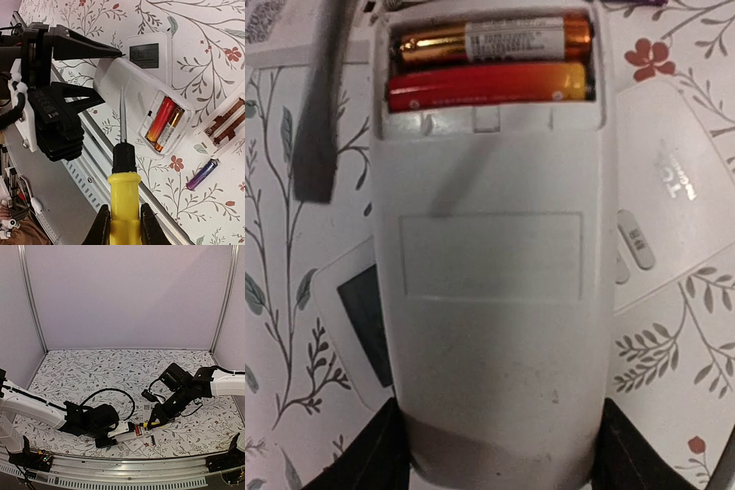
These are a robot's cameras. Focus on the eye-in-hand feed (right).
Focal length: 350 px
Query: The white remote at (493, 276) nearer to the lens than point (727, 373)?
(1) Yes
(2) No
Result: (1) Yes
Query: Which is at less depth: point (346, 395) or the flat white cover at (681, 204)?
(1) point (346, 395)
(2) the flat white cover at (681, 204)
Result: (2) the flat white cover at (681, 204)
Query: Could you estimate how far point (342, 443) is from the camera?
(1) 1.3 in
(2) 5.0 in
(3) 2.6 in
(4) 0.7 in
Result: (2) 5.0 in
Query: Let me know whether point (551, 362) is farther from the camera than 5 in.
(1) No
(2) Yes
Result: (1) No
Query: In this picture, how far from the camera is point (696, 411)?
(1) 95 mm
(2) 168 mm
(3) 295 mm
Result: (1) 95 mm
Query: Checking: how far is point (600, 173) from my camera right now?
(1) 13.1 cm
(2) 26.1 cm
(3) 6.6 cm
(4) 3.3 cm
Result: (3) 6.6 cm
